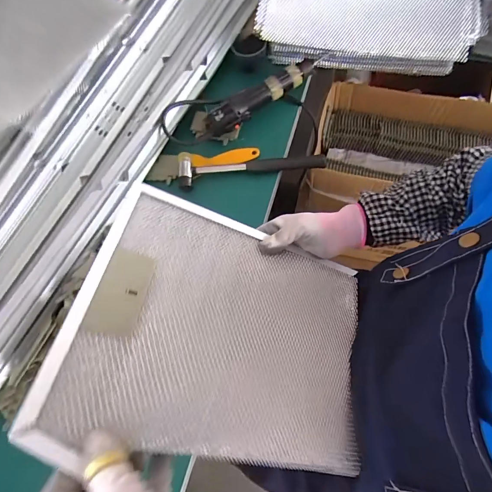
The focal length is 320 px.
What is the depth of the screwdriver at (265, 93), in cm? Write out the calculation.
Edge pixels: (201, 132), (315, 61)
Actual size across the view: about 23.8 cm
Apparent size = sqrt((315 - 201)^2 + (132 - 61)^2) = 134 px
Depth = focal length * actual size / apparent size = 320 * 23.8 / 134 = 56.8 cm
